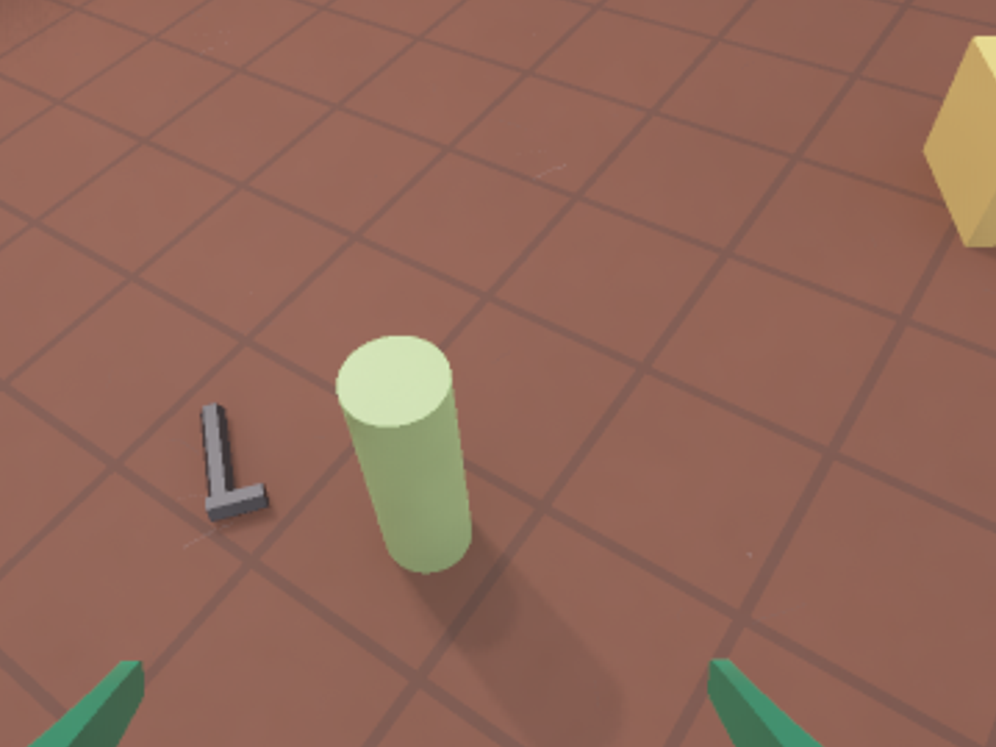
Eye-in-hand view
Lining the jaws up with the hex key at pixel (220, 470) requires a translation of 6.1 cm left and 0.3 cm up.
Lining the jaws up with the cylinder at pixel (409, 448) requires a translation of 0.4 cm left and 2.5 cm up.
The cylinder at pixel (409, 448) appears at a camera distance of 17.9 cm.
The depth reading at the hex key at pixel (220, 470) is 24.6 cm.
